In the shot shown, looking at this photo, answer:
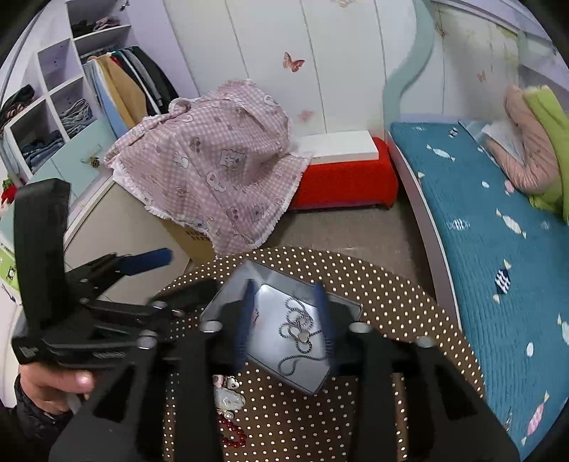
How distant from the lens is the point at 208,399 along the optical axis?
46 millimetres

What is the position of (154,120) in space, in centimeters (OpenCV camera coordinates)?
(-61.0, -52.5, 80.8)

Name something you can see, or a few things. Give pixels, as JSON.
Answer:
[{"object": "red bead strand", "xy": [233, 435]}]

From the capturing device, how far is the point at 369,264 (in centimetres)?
28.1

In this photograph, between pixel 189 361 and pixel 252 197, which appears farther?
pixel 252 197

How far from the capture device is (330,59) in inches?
36.18

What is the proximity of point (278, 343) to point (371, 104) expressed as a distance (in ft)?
4.386

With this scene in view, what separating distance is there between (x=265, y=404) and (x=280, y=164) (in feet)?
3.613

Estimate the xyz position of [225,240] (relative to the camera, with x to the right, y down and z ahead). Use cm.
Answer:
(-23.8, 3.3, 86.8)

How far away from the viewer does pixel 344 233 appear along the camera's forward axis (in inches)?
48.11

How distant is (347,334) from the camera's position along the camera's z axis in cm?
8.2

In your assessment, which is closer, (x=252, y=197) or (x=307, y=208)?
(x=252, y=197)

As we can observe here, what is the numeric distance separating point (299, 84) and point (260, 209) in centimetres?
78.1

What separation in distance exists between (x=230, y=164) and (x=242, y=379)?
79.2 centimetres

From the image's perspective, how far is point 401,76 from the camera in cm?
88.0

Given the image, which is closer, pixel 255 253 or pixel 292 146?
pixel 255 253

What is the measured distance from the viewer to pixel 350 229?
4.033 feet

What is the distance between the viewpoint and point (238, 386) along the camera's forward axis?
0.211m
